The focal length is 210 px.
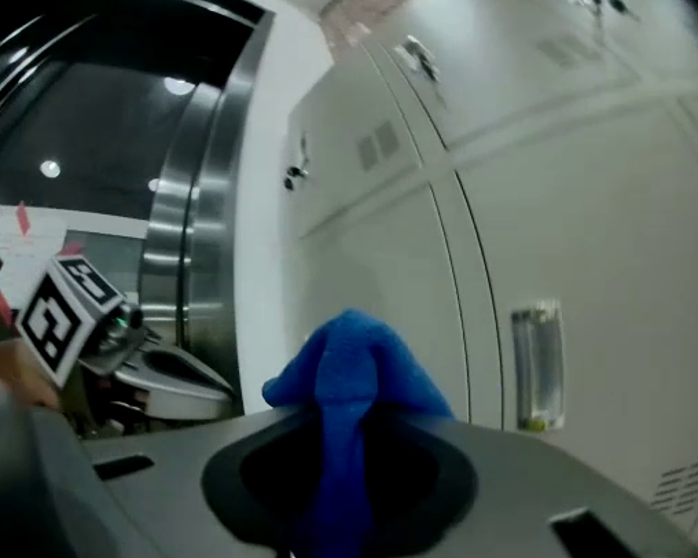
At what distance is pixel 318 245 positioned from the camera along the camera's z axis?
13.65 inches

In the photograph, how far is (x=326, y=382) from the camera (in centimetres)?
8.5

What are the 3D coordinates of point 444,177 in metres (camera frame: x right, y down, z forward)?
(0.104, -0.112, 0.209)

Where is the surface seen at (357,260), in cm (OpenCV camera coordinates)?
(1.2, -2.5, 28.2)

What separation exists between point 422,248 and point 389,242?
0.04 meters

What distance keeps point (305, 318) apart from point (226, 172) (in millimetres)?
337

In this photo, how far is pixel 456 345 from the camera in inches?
7.17

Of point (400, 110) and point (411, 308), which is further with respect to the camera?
point (400, 110)

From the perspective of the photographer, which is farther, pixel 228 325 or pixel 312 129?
pixel 312 129

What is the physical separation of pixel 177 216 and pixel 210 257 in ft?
0.84

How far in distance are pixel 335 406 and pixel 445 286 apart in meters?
0.16

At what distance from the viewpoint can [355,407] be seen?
8.0 centimetres

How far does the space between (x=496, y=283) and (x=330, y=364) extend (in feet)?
0.54

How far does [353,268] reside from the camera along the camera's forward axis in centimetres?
28.6

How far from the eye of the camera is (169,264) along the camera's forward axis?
1.301 feet

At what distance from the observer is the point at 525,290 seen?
148mm

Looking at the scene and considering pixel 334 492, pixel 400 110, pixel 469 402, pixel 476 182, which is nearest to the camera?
pixel 334 492

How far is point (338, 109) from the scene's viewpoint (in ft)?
1.17

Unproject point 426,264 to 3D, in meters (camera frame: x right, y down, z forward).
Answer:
(0.083, -0.016, 0.215)

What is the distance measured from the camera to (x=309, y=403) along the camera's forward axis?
0.287ft

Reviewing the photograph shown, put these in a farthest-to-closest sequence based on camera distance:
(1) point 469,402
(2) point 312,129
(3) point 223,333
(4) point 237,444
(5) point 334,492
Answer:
(2) point 312,129 > (3) point 223,333 > (1) point 469,402 > (5) point 334,492 > (4) point 237,444

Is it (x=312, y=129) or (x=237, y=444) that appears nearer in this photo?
(x=237, y=444)

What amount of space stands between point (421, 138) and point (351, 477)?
0.33 metres
